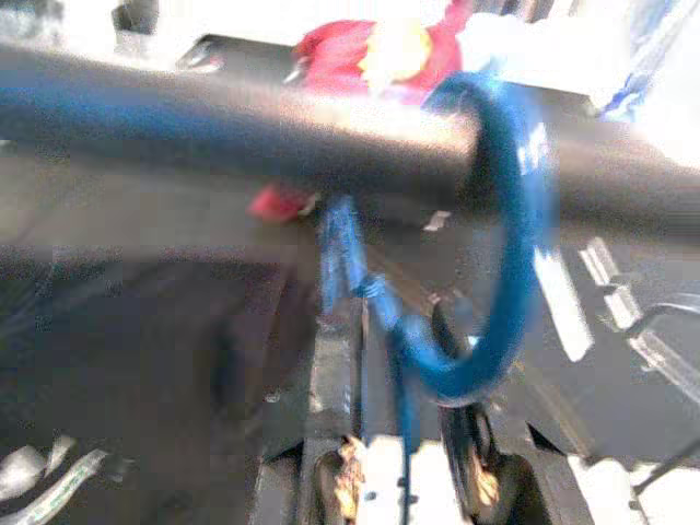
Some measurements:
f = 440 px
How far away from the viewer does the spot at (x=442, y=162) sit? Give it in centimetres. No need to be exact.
11 cm
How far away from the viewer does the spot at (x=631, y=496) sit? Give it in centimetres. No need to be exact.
80 cm
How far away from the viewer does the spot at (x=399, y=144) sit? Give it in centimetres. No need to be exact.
11 cm
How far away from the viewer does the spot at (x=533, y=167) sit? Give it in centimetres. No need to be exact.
10 cm
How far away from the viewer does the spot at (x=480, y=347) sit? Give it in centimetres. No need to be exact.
7 cm
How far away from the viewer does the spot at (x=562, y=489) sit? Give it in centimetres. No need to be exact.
7 cm
